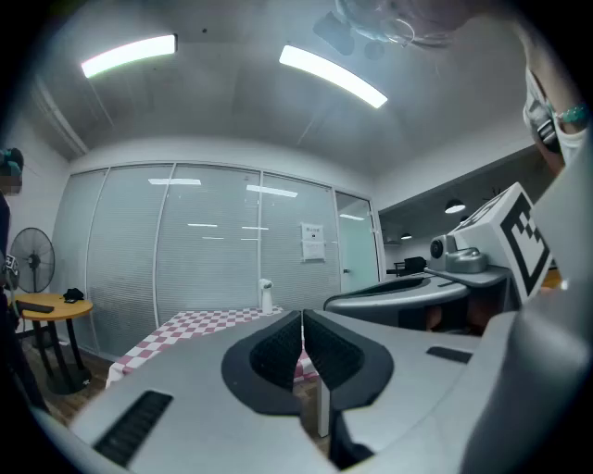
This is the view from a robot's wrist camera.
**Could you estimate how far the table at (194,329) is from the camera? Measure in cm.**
70.9

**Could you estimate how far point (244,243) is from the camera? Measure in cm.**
144.8

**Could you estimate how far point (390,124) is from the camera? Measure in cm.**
190.6

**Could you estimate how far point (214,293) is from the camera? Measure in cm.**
121.9

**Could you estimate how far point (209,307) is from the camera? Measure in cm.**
116.9

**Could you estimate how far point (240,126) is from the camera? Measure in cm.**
169.8

